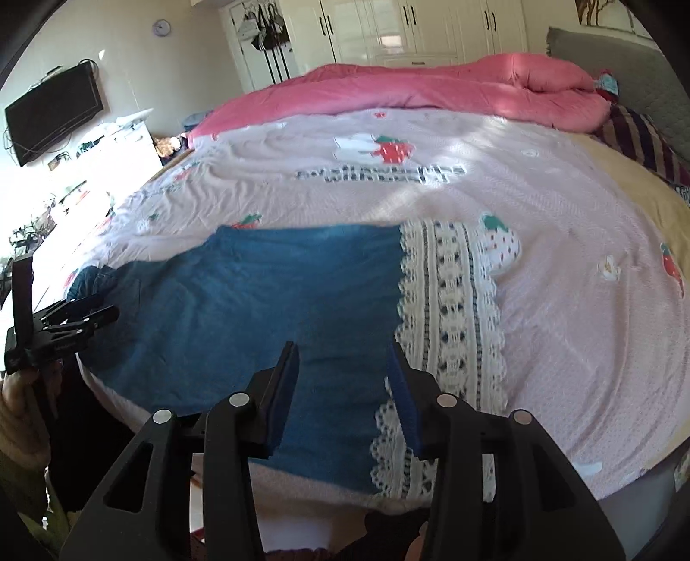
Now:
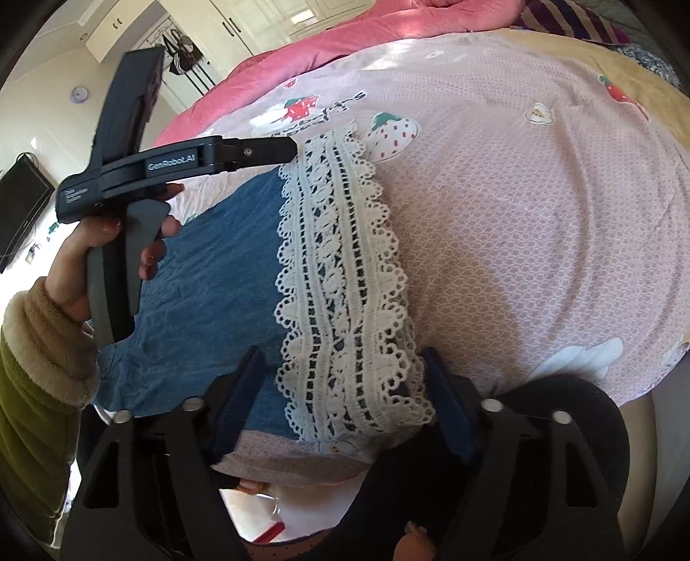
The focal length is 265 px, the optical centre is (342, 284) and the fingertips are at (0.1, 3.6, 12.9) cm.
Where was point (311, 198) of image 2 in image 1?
[438, 292]
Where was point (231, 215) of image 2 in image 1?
[324, 254]
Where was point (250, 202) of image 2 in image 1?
[352, 252]
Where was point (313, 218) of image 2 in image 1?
[439, 314]
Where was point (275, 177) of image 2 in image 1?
[394, 243]
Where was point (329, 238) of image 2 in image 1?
[456, 343]
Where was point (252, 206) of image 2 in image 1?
[356, 258]
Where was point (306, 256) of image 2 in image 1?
[428, 347]
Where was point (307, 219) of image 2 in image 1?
[432, 312]
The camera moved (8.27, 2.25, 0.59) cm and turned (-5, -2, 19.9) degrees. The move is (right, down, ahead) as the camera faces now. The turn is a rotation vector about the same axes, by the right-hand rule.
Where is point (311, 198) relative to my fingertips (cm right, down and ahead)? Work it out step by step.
Match in image 1: (438, 292)
Lens distortion: small
Without the rotation = (438, 292) rotated by (5, 2, -19.9) degrees = (442, 234)
Shift in x = 442 − 311 = 131 px
Pixels from centre = 442 − 342 = 100 px
Depth = (focal length × move right − pixels from centre × move ahead) ÷ shift = (265 × 8.27 − 100 × 0.59) ÷ 131 = (2191.55 − 59) ÷ 131 = 2132.55 ÷ 131 = 16.3 cm
Right of the camera ≈ -2.0 cm
Down from the camera ≈ -5.5 cm
Offset = (right, down, depth) − fingertips = (-2.0, -5.5, 16.3) − (0.1, 3.6, 12.9) = (-2.1, -9.1, 3.4) cm
Is that point where the fingertips would close? no
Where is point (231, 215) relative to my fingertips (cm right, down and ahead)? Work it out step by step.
Match in image 1: (324, 254)
Lens distortion: too large to triangulate
Estimated depth ≈ 21.8 cm
Right of the camera ≈ -10.0 cm
Down from the camera ≈ -6.1 cm
Offset = (right, down, depth) − fingertips = (-10.0, -6.1, 21.8) − (0.1, 3.6, 12.9) = (-10.1, -9.7, 8.9) cm
Is that point where the fingertips would close? no
